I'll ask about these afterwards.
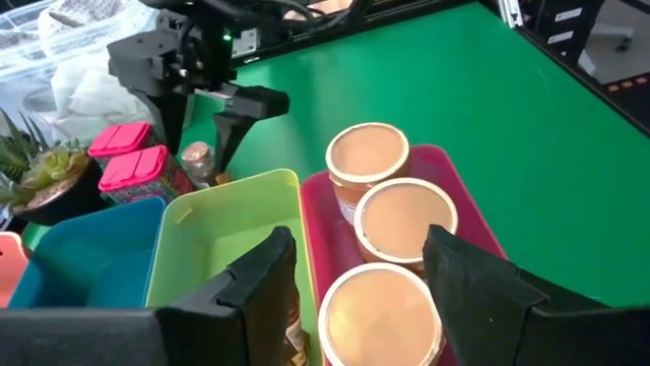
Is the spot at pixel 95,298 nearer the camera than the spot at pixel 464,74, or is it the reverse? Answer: The spot at pixel 95,298.
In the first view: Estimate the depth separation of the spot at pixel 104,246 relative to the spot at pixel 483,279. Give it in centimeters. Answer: 26.2 cm.
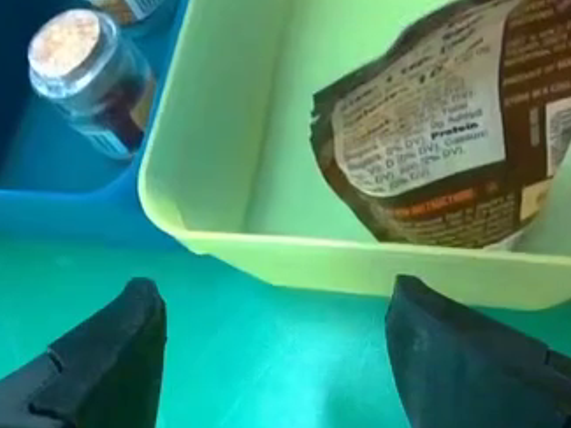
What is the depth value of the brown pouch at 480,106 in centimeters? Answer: 15.5 cm.
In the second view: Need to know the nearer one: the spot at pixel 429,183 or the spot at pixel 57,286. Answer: The spot at pixel 429,183.
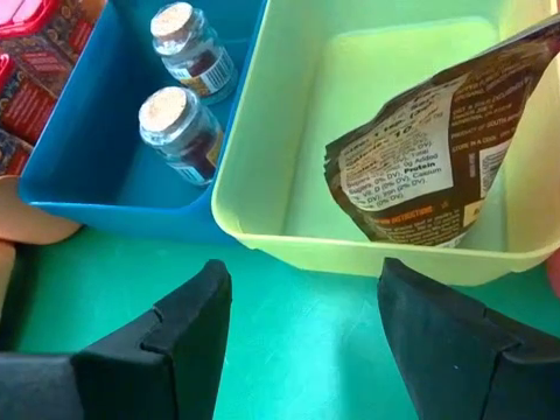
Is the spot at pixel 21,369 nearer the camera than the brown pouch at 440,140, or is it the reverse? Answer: The spot at pixel 21,369.
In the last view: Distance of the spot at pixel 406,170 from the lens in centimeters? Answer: 15.9 cm.
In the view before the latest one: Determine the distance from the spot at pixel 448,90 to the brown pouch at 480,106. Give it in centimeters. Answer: 1.3 cm.
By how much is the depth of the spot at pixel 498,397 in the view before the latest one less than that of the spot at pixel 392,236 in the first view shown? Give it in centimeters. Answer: 13.6 cm.
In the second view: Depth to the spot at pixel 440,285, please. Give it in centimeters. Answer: 17.8 cm.
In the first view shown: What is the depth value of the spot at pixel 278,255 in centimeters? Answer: 8.2 cm.
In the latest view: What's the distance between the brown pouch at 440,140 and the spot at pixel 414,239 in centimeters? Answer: 5.5 cm.
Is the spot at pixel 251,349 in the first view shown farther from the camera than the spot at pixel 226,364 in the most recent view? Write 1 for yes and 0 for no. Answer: 0
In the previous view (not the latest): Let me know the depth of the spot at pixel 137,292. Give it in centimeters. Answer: 9.6 cm.
